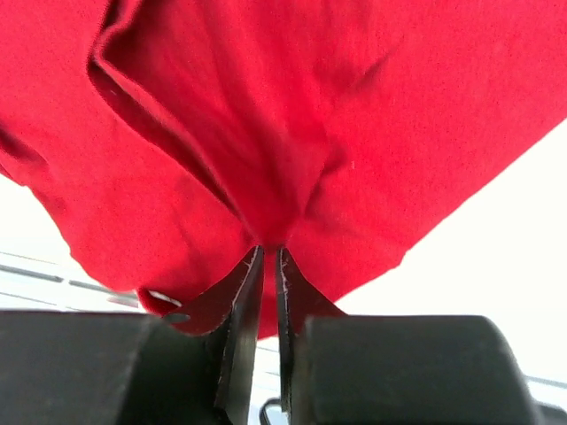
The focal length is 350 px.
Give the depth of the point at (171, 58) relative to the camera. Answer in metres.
0.158
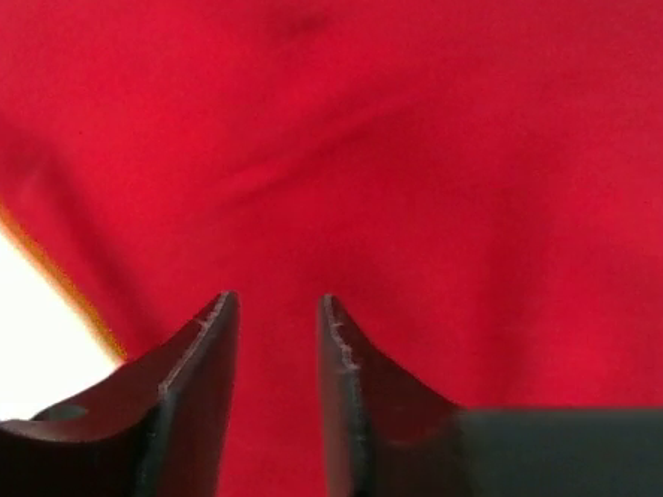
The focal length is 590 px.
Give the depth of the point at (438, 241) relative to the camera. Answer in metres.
0.210
